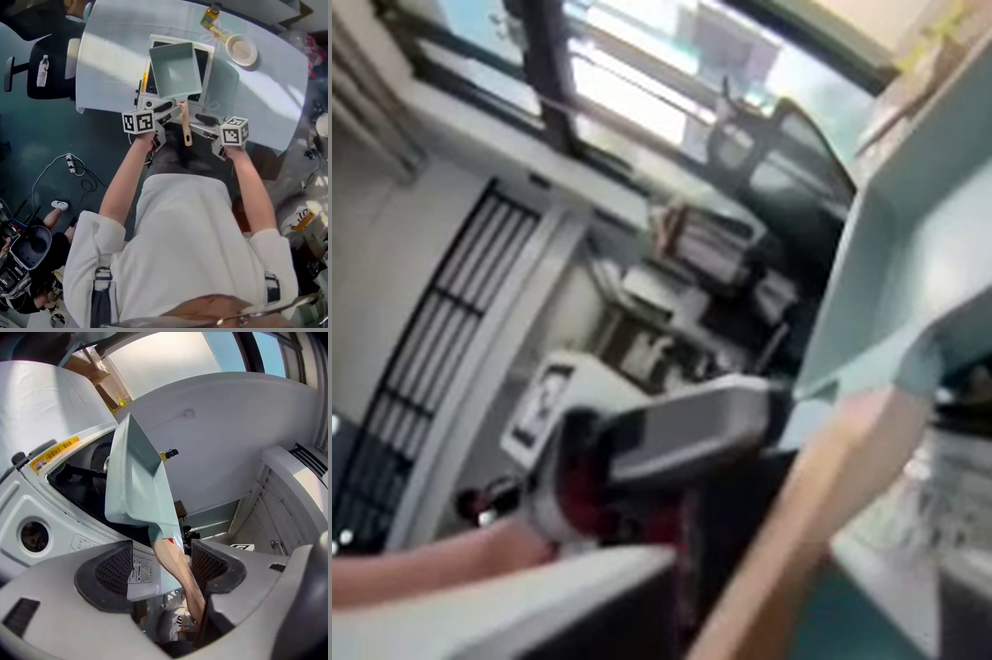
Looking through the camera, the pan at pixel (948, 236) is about 0.21 metres away.
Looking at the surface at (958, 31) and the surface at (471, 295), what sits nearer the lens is the surface at (958, 31).
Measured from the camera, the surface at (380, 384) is 4.87 metres away.
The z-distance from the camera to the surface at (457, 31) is 3.12 metres.
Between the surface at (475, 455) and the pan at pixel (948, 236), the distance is 5.32 metres.
